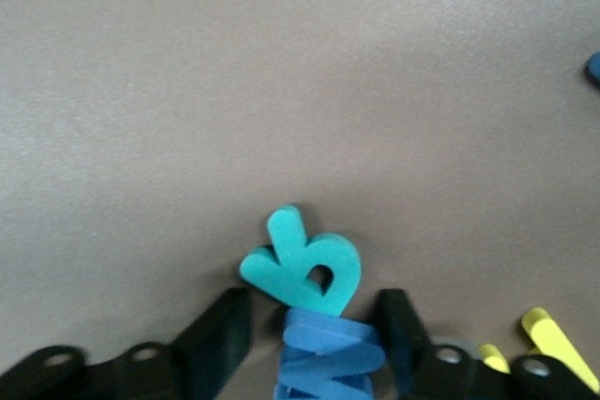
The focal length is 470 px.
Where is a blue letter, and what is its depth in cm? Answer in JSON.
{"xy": [327, 375], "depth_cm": 14.1}
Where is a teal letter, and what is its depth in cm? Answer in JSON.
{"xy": [304, 265], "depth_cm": 14.1}
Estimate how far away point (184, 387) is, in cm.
9.3
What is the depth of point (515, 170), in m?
0.15
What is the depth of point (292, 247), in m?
0.14
